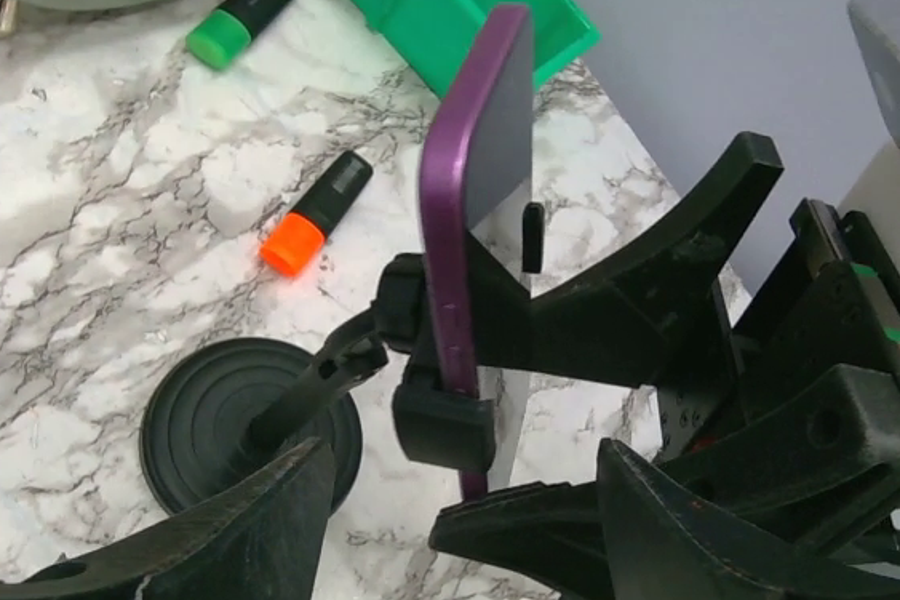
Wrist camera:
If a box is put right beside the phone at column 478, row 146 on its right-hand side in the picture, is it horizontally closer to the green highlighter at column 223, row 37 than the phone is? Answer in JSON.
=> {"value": "no"}
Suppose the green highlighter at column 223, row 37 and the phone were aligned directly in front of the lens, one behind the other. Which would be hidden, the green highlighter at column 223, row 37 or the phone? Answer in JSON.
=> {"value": "the green highlighter"}
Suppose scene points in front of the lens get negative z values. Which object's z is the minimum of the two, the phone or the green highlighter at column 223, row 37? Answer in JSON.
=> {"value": "the green highlighter"}
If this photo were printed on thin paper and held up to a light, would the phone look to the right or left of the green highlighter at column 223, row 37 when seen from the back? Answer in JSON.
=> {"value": "left"}
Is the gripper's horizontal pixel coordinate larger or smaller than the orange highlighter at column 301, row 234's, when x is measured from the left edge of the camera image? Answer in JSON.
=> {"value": "larger"}
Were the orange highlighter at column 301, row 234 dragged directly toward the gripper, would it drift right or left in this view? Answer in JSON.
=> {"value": "right"}
